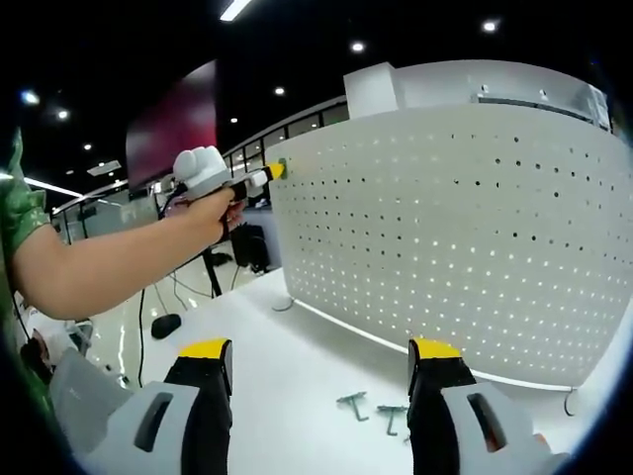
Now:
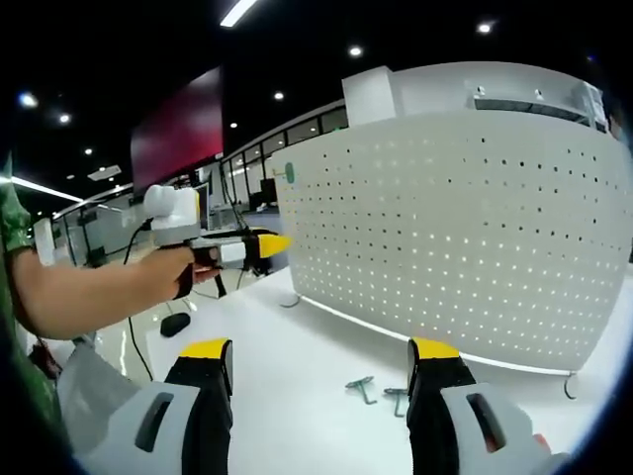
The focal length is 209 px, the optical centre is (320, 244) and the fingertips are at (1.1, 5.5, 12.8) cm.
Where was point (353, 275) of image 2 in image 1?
[348, 281]
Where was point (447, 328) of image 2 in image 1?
[447, 341]
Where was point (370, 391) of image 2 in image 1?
[363, 407]
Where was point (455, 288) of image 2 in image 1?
[457, 300]
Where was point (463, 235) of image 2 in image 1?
[465, 242]
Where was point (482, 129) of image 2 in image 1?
[488, 124]
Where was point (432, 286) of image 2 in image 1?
[433, 297]
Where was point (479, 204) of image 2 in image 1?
[481, 208]
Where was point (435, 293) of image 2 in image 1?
[436, 304]
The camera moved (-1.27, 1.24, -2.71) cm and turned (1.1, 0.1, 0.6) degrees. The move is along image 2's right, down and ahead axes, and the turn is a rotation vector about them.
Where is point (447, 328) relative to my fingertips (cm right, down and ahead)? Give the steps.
Match in image 1: (447, 341)
Lens distortion: too large to triangulate
Depth by eye ≈ 27.2 cm
Right of the camera ≈ 20.5 cm
Down from the camera ≈ 13.5 cm
From the fingertips = (right, down, depth) - fingertips = (20.5, 13.5, 27.2) - (1.1, 5.5, 12.8) = (19.4, 8.0, 14.4) cm
Between the fingers? no
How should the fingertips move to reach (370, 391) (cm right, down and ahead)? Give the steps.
Match in image 1: (363, 407)
Lens distortion: too large to triangulate
Depth by eye ≈ 24.8 cm
Right of the camera ≈ 7.5 cm
Down from the camera ≈ 21.9 cm
From the fingertips = (right, down, depth) - fingertips = (7.5, 21.9, 24.8) - (1.1, 5.5, 12.8) = (6.4, 16.4, 12.0) cm
Between the fingers? no
